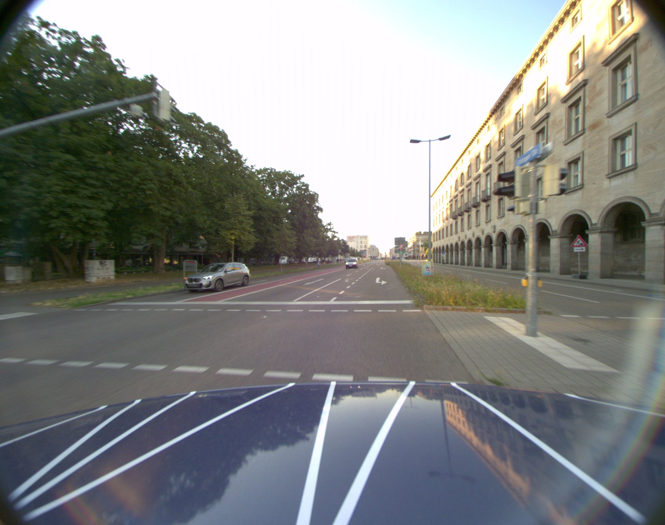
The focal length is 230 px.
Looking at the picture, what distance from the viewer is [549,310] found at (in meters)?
7.13

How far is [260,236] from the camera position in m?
27.3

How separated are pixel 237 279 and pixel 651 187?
23.5 m

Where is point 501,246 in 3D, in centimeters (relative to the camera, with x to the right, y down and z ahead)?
(2128, -230, 2956)

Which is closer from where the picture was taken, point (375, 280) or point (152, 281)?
point (375, 280)

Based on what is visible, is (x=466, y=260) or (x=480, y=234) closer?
(x=480, y=234)

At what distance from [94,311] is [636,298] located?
70.3ft

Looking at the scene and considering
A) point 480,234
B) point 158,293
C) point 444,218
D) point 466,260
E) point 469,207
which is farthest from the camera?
point 444,218

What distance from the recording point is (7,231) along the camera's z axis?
1267 cm

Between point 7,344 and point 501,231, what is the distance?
37.1 meters

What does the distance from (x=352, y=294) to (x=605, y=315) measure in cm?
786

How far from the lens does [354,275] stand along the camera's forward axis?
23033 millimetres

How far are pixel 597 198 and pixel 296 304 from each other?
2099cm

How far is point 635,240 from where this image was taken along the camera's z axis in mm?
16792

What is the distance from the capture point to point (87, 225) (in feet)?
45.7

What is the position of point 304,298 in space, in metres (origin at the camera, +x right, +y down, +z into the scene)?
(-1.30, 1.47, 10.32)

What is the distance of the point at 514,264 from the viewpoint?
85.7 feet

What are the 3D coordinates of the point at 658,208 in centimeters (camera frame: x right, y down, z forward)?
(1679, -295, 1206)

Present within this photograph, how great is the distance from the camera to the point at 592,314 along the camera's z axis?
264 inches

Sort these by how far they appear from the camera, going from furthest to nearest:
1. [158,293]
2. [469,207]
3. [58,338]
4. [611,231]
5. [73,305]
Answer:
[469,207] > [611,231] > [158,293] > [73,305] > [58,338]

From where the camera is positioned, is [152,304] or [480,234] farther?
[480,234]

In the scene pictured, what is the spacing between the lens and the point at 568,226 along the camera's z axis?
18.6 meters

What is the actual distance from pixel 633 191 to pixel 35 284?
3597 centimetres
